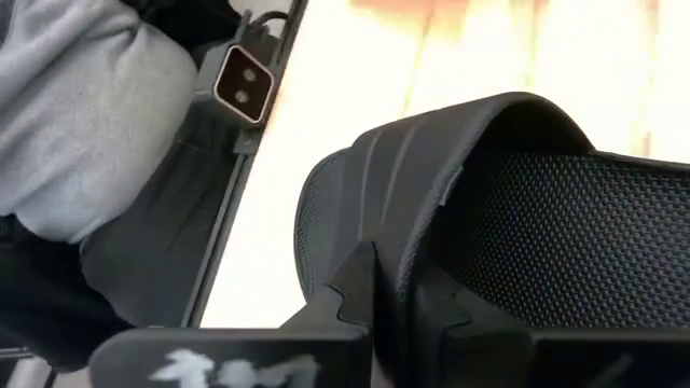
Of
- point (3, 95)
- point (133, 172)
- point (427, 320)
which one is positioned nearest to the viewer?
point (427, 320)

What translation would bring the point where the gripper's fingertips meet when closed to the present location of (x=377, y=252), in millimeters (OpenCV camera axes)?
(-2, -3, -14)

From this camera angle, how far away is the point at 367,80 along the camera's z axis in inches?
9.50

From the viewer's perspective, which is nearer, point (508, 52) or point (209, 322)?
point (508, 52)

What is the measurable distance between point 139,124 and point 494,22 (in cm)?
57.8

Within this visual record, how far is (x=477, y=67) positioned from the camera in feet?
0.68

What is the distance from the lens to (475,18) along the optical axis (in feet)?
0.71

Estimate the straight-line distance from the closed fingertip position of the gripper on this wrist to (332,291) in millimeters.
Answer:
41

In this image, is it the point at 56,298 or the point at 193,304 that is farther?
the point at 56,298

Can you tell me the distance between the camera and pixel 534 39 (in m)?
0.20

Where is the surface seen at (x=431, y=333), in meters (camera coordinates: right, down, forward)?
(0.016, 0.025, 0.063)

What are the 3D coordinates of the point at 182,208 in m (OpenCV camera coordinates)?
(-0.268, 0.021, 0.569)

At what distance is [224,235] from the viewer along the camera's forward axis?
0.26 m

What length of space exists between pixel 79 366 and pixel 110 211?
275 mm

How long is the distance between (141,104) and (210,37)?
24.0 centimetres

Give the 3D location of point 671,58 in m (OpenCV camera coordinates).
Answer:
(0.151, -0.064, 0.161)

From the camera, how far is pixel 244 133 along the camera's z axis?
0.28 m

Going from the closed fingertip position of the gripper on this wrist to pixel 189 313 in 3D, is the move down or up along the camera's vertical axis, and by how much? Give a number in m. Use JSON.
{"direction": "down", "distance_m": 0.066}

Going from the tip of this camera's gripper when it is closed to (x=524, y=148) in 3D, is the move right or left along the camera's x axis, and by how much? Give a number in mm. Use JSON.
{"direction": "right", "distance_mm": 58}

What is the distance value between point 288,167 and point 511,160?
0.511 feet

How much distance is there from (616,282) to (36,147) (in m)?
0.70

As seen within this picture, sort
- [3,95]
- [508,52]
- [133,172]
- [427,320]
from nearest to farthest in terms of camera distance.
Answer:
[427,320] → [508,52] → [3,95] → [133,172]

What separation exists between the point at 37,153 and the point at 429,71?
0.60m

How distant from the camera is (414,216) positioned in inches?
3.38

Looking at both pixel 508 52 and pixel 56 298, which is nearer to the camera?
pixel 508 52

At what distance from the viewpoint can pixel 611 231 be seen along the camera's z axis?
11.7 cm

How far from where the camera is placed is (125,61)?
22.86 inches
